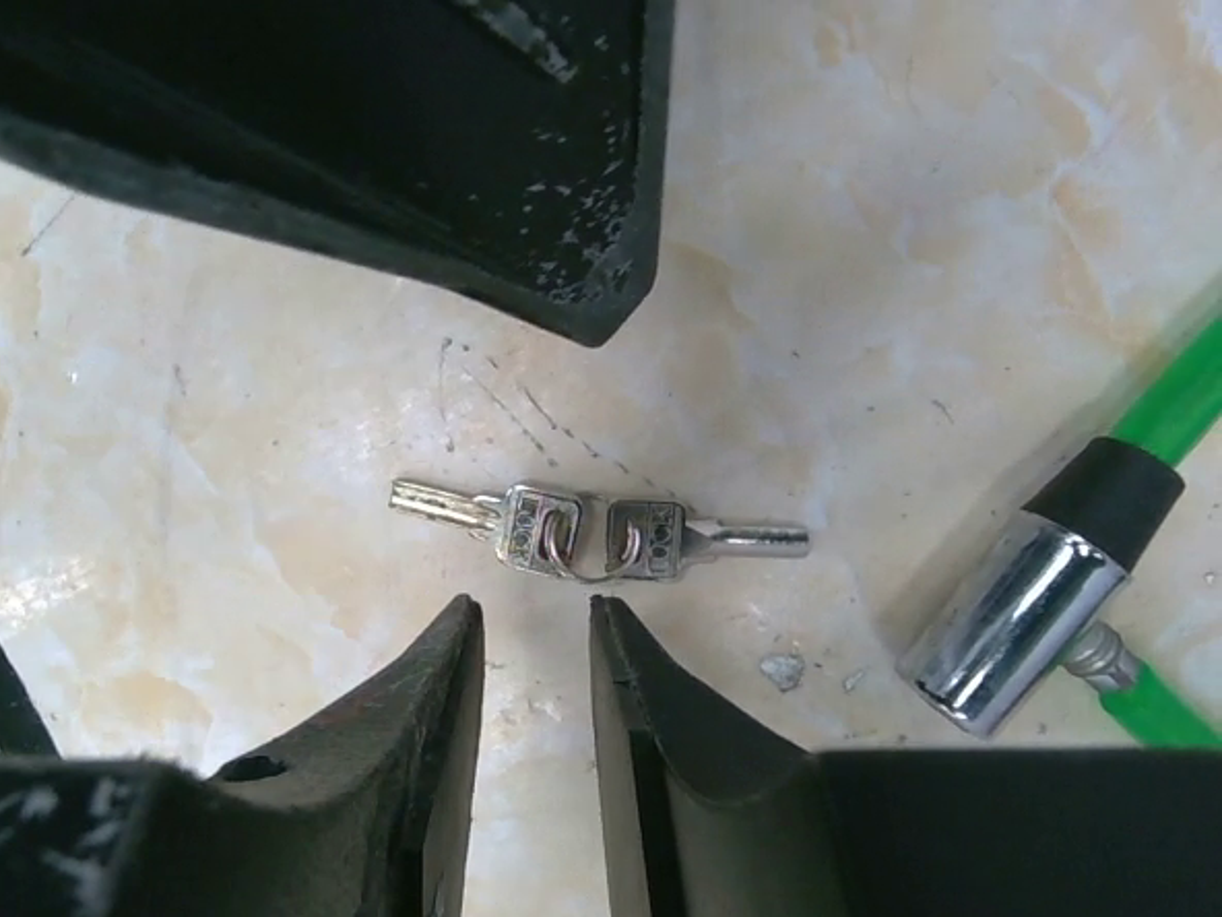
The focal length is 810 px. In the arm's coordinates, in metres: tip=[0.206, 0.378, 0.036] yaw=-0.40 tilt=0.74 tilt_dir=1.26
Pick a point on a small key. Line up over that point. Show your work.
Small key: pixel (673, 542)
Spot straight below the gripper: (550, 583)
Error right in the picture ≈ 0.025 m
Error up in the picture ≈ 0.010 m
Picture right, in the arm's axes = (cos(yaw), sin(yaw)) = (cos(-0.40), sin(-0.40)) = (0.921, -0.389)
Picture up, in the arm's axes = (-sin(yaw), cos(yaw)) = (0.389, 0.921)
Move = error right × picture right + error up × picture up = 0.025 × (0.921, -0.389) + 0.010 × (0.389, 0.921) = (0.027, -0.001) m
Target = tip + move = (0.206, 0.378) + (0.027, -0.001) = (0.233, 0.377) m
Distance to move = √(0.027² + (-0.001)²) = 0.027 m
Lined up before moving (within 0.02 m)? 0.027 ≥ 0.02, so no
